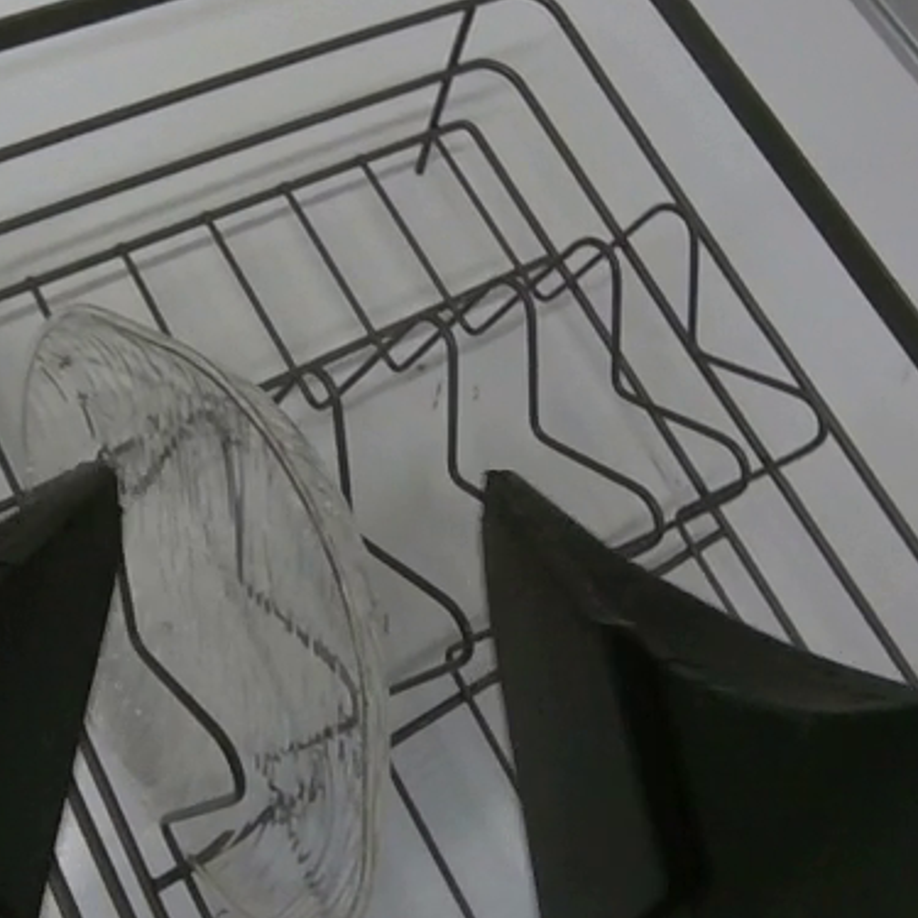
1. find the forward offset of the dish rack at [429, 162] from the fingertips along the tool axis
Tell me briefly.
216 millimeters from the fingertips.
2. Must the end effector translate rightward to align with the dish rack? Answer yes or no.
Yes
